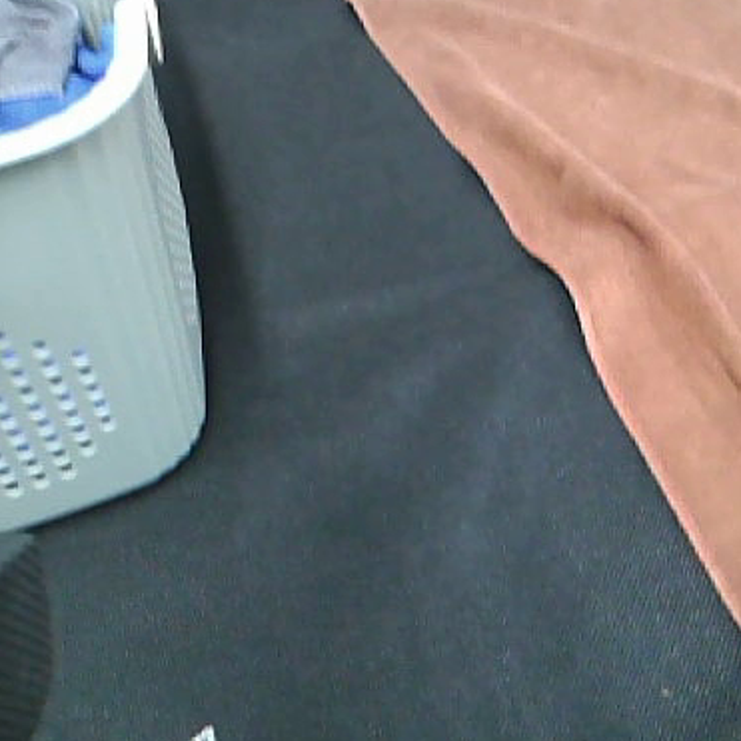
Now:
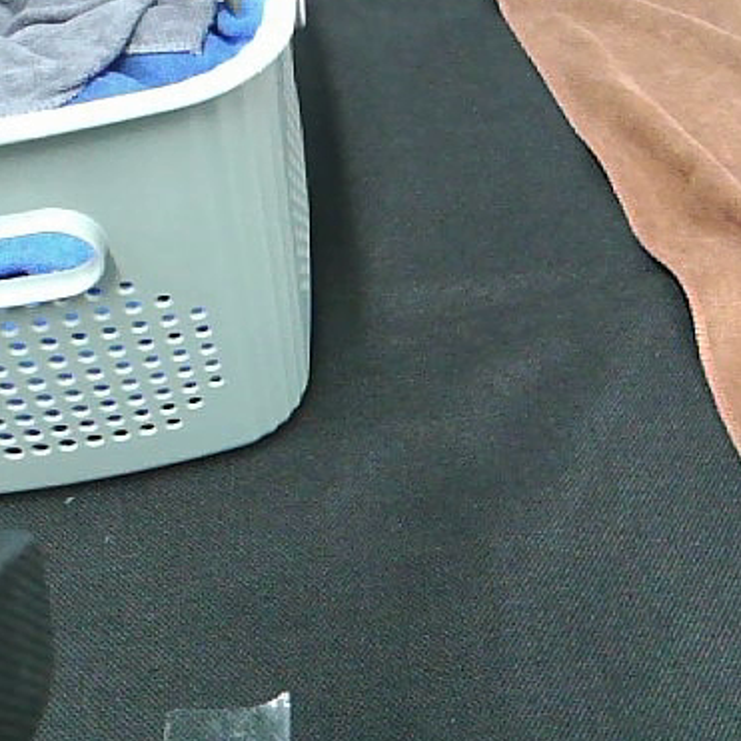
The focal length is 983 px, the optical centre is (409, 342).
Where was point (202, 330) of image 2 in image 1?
[85, 373]
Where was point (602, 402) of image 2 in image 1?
[498, 401]
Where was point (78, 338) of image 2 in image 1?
out of view
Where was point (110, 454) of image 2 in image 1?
[3, 509]
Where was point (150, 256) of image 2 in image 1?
[22, 305]
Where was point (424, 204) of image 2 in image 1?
[307, 225]
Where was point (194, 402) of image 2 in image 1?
[86, 446]
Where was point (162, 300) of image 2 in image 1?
[39, 347]
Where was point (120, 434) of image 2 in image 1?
[11, 487]
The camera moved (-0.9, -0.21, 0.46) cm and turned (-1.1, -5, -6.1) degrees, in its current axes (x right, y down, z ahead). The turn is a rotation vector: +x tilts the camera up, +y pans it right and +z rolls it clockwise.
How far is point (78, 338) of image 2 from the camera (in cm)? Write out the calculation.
Match in image 1: out of view, so can't triangulate
Estimated depth ≈ 34.7 cm
